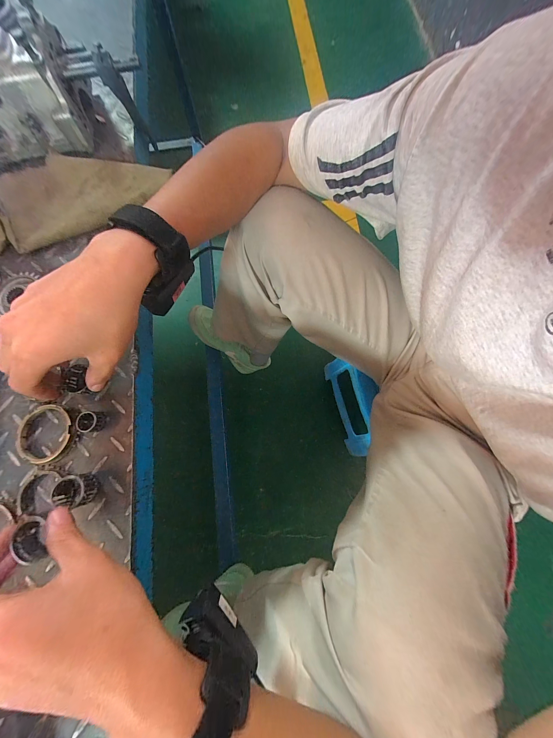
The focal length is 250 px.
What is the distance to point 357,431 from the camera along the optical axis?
76.0 cm

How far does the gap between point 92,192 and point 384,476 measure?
0.551 m

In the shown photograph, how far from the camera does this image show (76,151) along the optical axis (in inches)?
13.76

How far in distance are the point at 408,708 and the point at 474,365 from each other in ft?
0.899

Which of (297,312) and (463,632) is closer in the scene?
(463,632)

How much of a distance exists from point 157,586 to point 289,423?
2.064ft

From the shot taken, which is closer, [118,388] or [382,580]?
[382,580]

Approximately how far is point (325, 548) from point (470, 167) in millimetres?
950

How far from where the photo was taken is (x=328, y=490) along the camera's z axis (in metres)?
0.854

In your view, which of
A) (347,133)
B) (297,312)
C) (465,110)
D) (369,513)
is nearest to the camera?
(465,110)

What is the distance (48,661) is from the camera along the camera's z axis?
13.6 centimetres

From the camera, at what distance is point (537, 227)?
18.6cm

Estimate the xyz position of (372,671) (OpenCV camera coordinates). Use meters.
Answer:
(0.072, 0.228, 0.186)

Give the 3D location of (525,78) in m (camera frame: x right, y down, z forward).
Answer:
(0.157, -0.184, 0.156)

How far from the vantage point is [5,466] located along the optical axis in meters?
0.263

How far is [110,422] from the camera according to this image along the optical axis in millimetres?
269

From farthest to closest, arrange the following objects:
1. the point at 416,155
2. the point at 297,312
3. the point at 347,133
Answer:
1. the point at 297,312
2. the point at 347,133
3. the point at 416,155

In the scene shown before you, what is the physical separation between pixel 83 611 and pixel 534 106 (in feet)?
1.391

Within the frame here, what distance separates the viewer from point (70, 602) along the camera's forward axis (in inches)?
6.00

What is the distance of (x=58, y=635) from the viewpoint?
14.2 cm

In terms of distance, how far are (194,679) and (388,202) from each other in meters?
0.423

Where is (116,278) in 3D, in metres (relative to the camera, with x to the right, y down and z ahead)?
(-0.126, -0.071, 0.194)

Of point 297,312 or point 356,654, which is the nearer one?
point 356,654
